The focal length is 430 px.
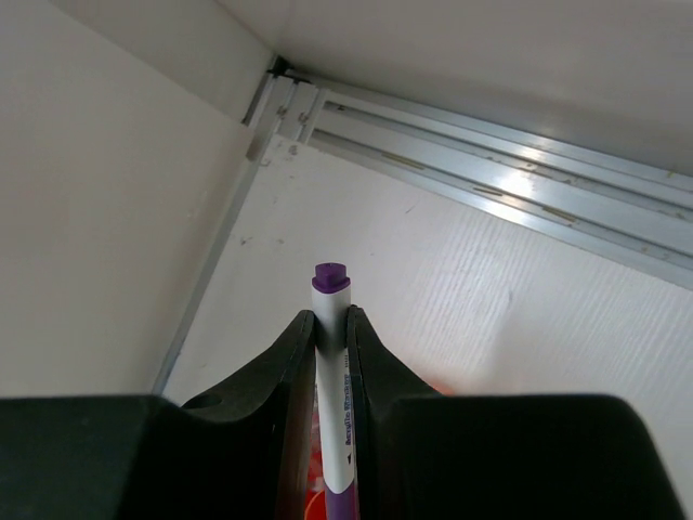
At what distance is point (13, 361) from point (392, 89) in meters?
0.39

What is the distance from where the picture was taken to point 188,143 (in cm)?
38.8

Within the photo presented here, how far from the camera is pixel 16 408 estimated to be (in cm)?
3.3

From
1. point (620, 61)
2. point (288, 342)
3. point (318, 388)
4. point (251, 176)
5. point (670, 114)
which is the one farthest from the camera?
point (251, 176)

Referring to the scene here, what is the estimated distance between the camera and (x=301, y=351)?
10.4 cm

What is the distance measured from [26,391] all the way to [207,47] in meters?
0.33

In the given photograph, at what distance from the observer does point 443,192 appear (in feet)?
1.19

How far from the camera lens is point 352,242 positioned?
37.6 cm

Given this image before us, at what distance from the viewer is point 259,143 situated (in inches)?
17.68

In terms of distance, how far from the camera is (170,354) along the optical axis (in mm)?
457

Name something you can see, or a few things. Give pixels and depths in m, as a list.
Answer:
- aluminium rail [508,179]: 0.343 m

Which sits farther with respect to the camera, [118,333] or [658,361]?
[118,333]

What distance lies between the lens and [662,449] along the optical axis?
26.5 cm

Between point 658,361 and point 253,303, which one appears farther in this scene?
point 253,303

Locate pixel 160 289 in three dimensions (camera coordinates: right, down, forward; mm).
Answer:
(-190, 27, 432)

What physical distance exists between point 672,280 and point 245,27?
40.3cm

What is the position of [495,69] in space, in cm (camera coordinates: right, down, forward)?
(9.3, -12.2, 26.9)

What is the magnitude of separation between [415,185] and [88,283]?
0.29m
